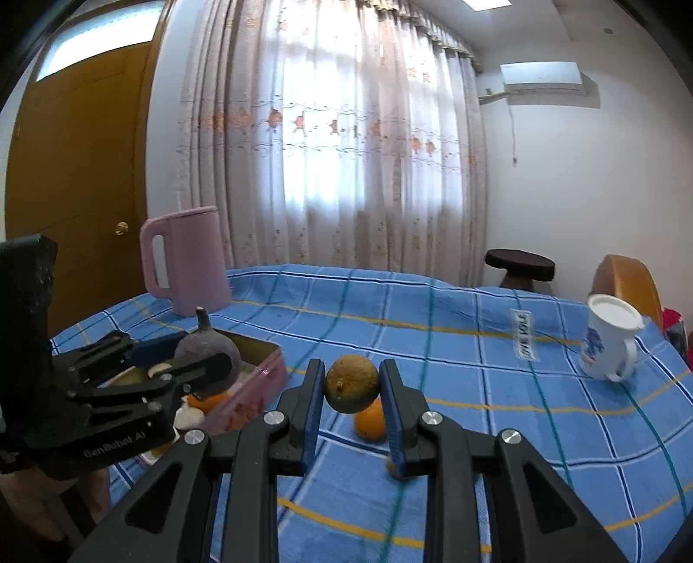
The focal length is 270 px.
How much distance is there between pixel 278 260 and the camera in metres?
1.197

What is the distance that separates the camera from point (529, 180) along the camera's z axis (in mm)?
1807

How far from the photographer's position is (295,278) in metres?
0.528

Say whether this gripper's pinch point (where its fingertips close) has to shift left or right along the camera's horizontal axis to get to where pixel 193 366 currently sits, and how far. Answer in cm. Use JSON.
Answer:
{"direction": "left", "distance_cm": 9.0}

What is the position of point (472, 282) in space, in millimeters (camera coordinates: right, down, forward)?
(1164, -149, 2316)

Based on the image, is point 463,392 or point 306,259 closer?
point 463,392

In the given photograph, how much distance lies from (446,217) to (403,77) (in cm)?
112.5

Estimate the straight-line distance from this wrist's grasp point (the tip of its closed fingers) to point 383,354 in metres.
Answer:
0.229

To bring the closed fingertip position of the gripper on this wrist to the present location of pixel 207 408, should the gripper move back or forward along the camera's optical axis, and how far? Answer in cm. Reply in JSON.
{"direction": "forward", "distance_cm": 8.5}

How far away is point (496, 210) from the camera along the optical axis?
2.135 meters

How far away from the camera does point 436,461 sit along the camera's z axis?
0.200 feet

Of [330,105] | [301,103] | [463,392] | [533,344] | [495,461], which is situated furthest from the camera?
[330,105]

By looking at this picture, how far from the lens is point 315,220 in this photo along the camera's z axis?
133.3 cm

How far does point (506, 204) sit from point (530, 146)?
64.0cm

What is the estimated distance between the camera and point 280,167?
1.062m

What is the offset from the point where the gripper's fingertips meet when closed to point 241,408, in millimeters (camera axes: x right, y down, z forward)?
(-102, 66, 89)

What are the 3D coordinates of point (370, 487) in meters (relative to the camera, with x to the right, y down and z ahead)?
(0.017, 0.148, 0.170)

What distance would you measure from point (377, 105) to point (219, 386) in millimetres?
1565

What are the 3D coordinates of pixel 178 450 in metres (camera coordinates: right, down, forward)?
(-0.050, 0.044, 0.056)

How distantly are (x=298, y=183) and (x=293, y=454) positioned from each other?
1286 millimetres

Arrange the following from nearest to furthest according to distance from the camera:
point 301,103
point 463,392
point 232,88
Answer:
point 463,392 → point 232,88 → point 301,103

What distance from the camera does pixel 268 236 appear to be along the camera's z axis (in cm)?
116.2

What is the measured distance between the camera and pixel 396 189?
1.506 m

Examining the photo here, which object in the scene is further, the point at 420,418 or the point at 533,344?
the point at 533,344

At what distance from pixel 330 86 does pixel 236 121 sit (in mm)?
579

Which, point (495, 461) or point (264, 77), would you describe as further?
point (264, 77)

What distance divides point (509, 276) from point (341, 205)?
4.480ft
